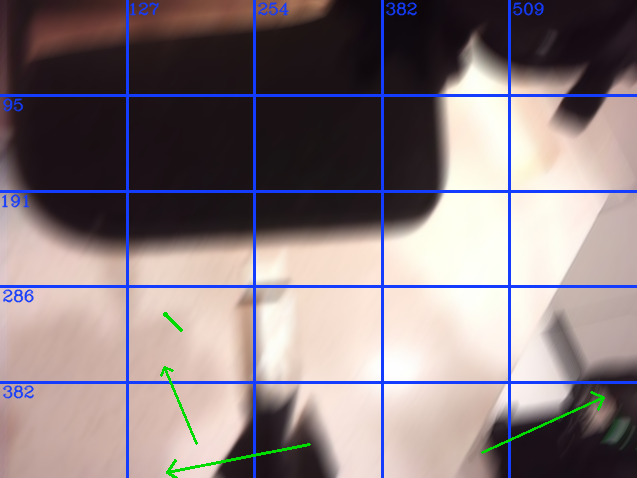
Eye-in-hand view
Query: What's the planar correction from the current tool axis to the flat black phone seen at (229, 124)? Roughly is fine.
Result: 7 mm to the left, 59 mm up
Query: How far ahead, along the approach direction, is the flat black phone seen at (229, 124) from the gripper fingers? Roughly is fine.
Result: 11 mm
